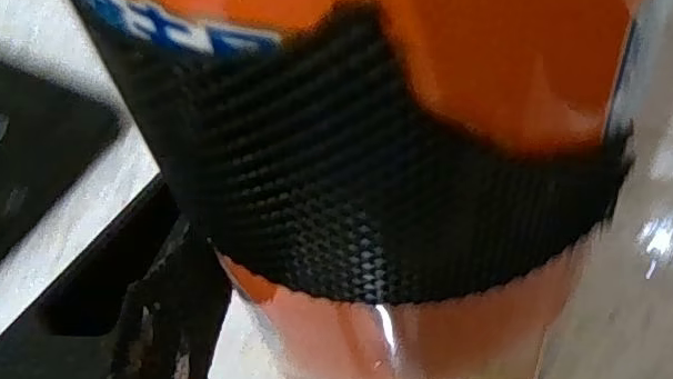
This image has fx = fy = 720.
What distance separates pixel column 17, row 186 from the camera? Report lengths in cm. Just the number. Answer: 20.3
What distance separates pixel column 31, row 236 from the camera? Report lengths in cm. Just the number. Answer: 19.6
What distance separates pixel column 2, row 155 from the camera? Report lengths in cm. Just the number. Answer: 20.9
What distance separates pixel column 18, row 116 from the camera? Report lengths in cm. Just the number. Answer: 21.6
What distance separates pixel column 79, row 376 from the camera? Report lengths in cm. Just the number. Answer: 8.3
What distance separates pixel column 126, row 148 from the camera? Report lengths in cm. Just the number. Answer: 20.8
